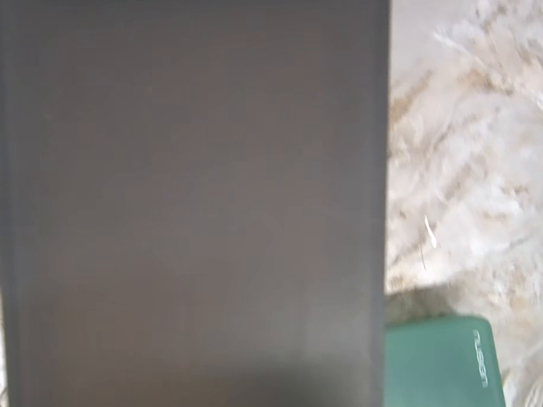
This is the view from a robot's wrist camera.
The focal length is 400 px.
1. distance camera point <519, 187>
[1] 28.0 centimetres
[2] 55.6 centimetres
1
2. Please tell me the depth of point <465, 253> as seen from the camera.
[1] 26.7 centimetres
[2] 16.1 centimetres
[3] 5.8 centimetres
[4] 9.7 centimetres
1
3. Estimate how far from the lens point <523, 366> is.
[1] 18.2 centimetres
[2] 26.0 centimetres
2
4. At what distance from the camera does point <529, 66> appear?
[1] 18.0 centimetres
[2] 10.9 centimetres
[3] 29.6 centimetres
[4] 48.9 centimetres
3
5. the depth at point <496, 107>?
[1] 28.8 centimetres
[2] 16.0 centimetres
1
6. Checking: how far is point <465, 253> from point <519, 187>?
[1] 2.8 centimetres
[2] 5.2 centimetres
2
